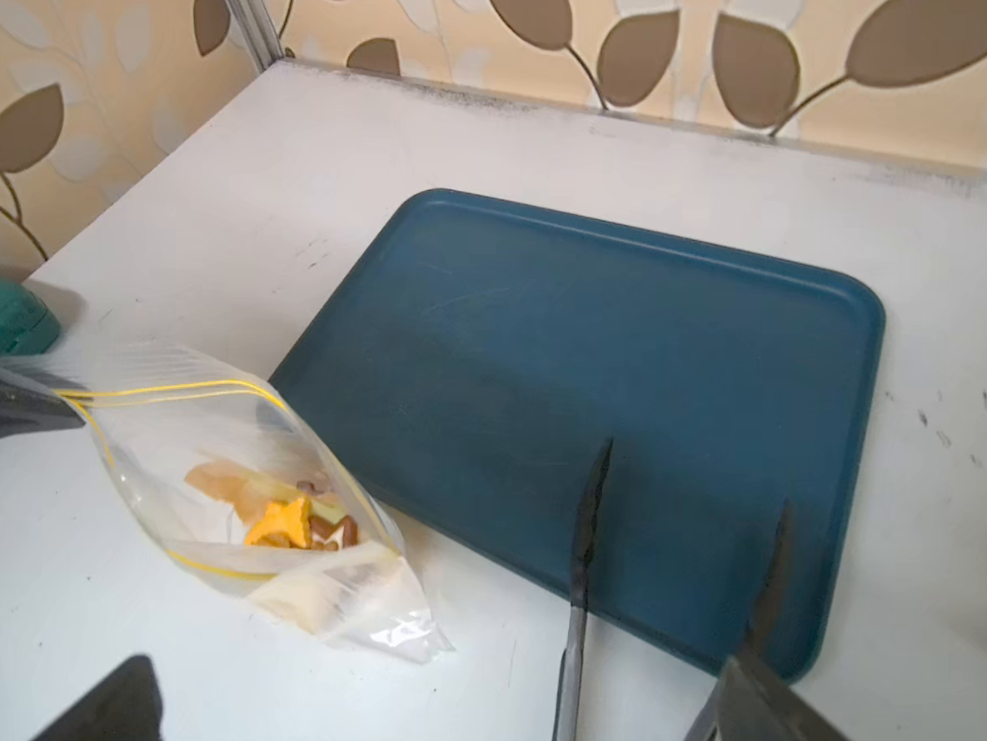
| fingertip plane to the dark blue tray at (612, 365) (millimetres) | 289 |
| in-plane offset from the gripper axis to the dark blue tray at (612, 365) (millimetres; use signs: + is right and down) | [+126, +83] |
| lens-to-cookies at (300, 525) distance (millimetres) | 260 |
